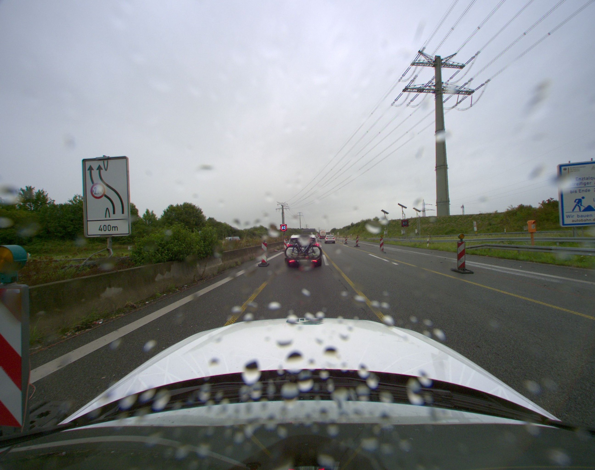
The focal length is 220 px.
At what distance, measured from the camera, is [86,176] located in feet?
19.0

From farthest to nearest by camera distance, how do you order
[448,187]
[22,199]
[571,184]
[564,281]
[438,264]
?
[448,187]
[22,199]
[571,184]
[438,264]
[564,281]

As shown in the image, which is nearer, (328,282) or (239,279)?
(328,282)

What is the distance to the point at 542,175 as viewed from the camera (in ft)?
51.4

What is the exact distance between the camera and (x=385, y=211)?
146ft

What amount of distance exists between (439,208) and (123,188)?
85.4 m

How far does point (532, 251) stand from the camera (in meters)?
12.0

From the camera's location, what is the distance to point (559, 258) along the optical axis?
34.0ft

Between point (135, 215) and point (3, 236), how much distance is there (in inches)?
2101

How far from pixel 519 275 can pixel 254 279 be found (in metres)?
9.13

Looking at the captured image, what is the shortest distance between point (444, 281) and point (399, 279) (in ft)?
4.30

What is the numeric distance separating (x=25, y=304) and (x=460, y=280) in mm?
9873

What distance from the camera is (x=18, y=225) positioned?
3823 centimetres

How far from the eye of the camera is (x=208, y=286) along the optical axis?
22.3 ft

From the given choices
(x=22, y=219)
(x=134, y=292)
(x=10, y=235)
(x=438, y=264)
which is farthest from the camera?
(x=22, y=219)

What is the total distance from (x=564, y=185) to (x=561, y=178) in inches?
19.9

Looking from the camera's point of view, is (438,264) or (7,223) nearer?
(438,264)

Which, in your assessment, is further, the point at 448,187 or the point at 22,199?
the point at 448,187

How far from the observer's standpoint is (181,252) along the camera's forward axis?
272 inches

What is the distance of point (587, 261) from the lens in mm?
9139

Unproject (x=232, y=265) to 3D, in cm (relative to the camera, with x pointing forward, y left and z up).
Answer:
(1072, 333, -149)

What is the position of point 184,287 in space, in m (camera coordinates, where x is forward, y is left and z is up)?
(6.65, 3.50, -1.59)

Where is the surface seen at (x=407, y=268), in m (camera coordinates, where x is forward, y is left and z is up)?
(9.81, -4.65, -1.50)
